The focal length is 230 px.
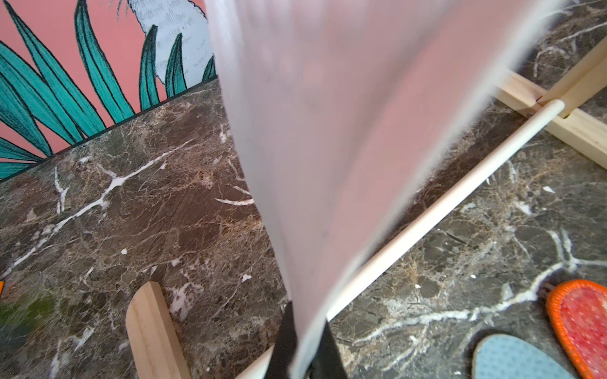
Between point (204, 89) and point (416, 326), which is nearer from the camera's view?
point (416, 326)

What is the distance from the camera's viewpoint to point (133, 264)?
23.3 cm

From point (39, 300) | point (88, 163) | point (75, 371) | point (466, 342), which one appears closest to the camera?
point (466, 342)

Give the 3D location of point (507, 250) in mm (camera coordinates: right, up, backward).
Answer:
(175, -48, -197)

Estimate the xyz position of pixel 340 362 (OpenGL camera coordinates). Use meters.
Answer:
(0.010, -0.045, -0.065)

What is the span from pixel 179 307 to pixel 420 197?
24.6 centimetres

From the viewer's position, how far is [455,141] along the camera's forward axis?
0.790 ft

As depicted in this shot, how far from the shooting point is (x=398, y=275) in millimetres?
200

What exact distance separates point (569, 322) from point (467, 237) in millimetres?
77

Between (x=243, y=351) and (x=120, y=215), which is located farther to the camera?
(x=120, y=215)

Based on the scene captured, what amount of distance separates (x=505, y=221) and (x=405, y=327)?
127mm

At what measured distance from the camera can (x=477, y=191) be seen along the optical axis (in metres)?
0.219

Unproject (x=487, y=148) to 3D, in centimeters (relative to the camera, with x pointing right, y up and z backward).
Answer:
(18.9, 4.0, -23.4)

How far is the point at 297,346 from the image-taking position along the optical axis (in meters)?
0.071

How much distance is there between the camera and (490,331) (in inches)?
7.01

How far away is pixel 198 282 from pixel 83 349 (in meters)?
0.112

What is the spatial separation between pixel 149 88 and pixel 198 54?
0.085 m

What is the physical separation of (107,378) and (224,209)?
0.161 metres

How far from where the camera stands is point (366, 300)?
0.643 feet

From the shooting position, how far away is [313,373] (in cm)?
6.4

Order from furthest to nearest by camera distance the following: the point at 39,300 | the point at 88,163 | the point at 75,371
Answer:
1. the point at 88,163
2. the point at 39,300
3. the point at 75,371

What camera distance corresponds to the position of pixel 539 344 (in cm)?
17.2

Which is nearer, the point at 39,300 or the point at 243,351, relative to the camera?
the point at 243,351
